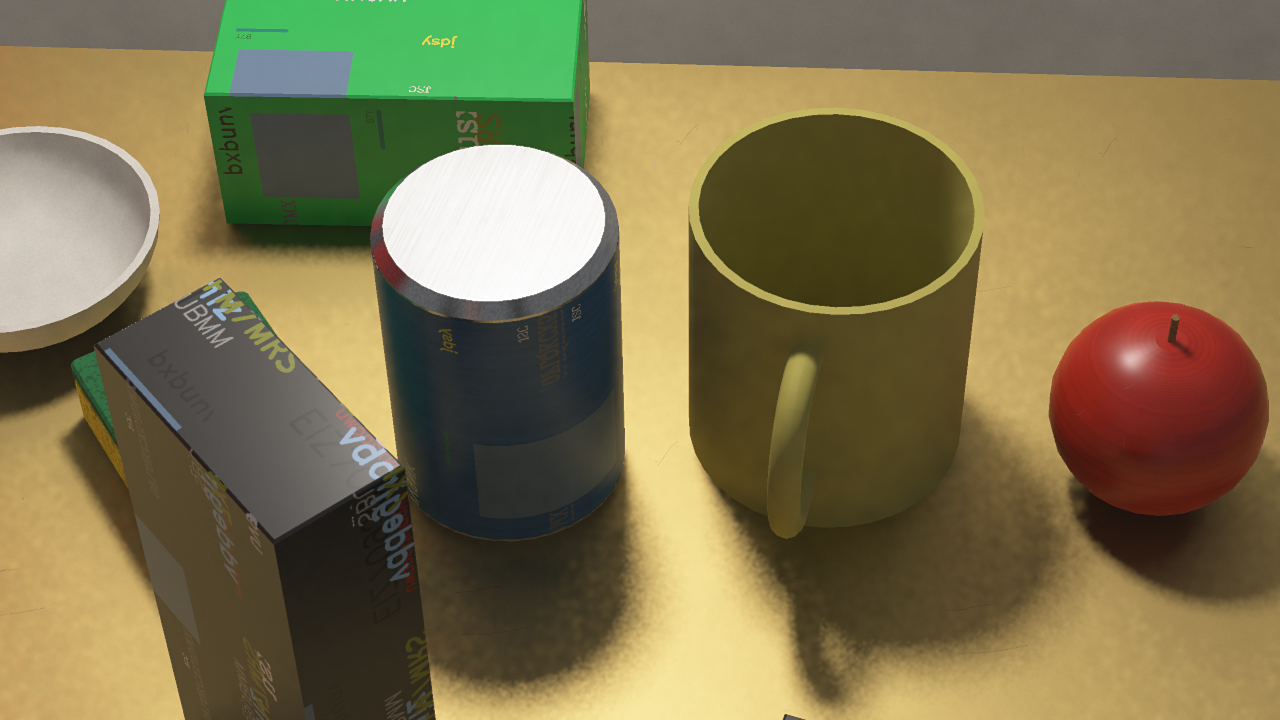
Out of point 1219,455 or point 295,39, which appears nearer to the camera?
point 1219,455

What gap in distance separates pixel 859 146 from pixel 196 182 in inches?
10.17

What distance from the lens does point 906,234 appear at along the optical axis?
2.825 feet

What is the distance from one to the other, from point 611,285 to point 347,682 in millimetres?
162

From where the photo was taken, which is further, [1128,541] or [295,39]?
[295,39]

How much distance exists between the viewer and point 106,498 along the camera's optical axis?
2.828 ft

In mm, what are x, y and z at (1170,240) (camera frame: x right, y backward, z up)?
(186, -934, 42)

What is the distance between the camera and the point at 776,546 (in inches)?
33.26

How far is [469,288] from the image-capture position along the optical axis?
0.771 m

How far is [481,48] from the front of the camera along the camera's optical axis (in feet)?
2.999

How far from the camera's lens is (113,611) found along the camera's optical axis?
0.831 m

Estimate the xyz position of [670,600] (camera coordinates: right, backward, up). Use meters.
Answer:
(0.010, -0.831, -0.075)

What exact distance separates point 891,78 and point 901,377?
0.725ft

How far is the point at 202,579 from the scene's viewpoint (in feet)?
2.306

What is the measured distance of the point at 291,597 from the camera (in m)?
0.650

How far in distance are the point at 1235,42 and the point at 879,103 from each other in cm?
21.3

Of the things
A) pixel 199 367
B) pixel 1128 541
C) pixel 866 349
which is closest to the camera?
pixel 199 367
